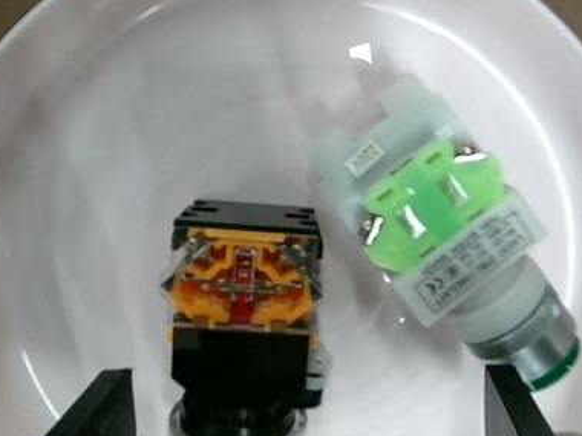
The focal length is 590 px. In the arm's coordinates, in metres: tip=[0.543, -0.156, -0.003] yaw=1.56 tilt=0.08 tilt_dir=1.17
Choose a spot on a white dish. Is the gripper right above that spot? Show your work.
White dish: at (40, 129)
Where the gripper would land: (309, 377)
Error right in the picture ~ -0.066 m
Error up in the picture ~ 0.070 m
Picture right, in the arm's axes = (cos(yaw), sin(yaw)) = (cos(1.56), sin(1.56)) = (0.011, 1.000)
Picture up, in the arm's axes = (-sin(yaw), cos(yaw)) = (-1.000, 0.011)
Move = error right * picture right + error up * picture up = -0.066 * (0.011, 1.000) + 0.070 * (-1.000, 0.011) = (-0.071, -0.065) m
New position = tip + move = (0.543, -0.156) + (-0.071, -0.065) = (0.472, -0.221) m
Distance to move = sqrt((-0.071)**2 + (-0.065)**2) = 0.096 m
Lined up (within 0.02 m)? 0.096 >= 0.02, so no
